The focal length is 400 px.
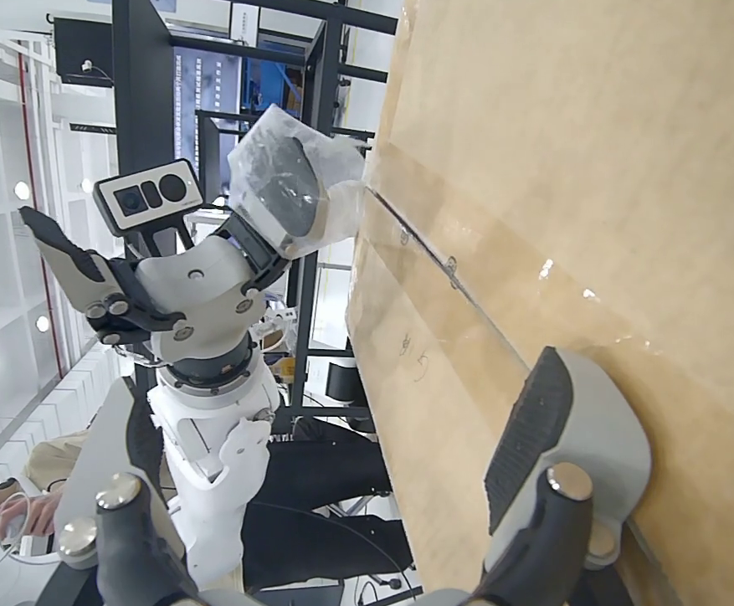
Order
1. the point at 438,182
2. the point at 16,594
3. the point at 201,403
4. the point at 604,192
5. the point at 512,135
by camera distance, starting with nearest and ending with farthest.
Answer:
the point at 604,192 < the point at 512,135 < the point at 438,182 < the point at 201,403 < the point at 16,594

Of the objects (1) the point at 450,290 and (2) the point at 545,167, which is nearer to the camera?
(2) the point at 545,167

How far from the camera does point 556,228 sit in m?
0.106

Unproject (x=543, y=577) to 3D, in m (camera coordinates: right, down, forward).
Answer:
(0.027, 0.042, 0.060)

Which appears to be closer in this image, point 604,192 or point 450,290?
point 604,192

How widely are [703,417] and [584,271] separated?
4.0 cm

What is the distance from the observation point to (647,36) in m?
0.081

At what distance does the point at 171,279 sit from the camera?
0.689 ft

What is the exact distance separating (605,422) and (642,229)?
3.9 cm

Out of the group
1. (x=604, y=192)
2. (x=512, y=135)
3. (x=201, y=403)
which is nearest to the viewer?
(x=604, y=192)

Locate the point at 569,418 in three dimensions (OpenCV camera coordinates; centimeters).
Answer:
(3.9, 2.3, 7.8)

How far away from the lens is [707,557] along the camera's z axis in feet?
0.207

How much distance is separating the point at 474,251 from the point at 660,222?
6.9 cm

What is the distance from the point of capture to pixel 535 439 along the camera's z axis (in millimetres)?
81

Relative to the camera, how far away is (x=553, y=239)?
0.107 meters

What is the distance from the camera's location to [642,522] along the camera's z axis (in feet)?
0.250

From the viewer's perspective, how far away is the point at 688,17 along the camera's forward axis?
0.074m

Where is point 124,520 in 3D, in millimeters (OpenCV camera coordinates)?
(-42, 38, 66)

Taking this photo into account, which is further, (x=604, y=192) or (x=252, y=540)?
(x=252, y=540)

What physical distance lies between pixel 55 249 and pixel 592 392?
0.184 metres

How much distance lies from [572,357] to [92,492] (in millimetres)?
105

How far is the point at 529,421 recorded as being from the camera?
0.280ft
